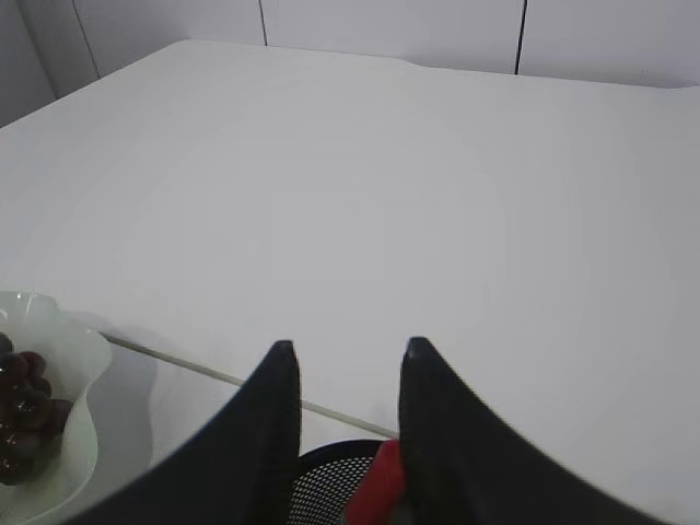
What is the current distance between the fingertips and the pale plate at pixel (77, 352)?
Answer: Approximately 251 millimetres.
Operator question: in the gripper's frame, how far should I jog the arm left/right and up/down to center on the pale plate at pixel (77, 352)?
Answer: Left by 153 millimetres and down by 114 millimetres.
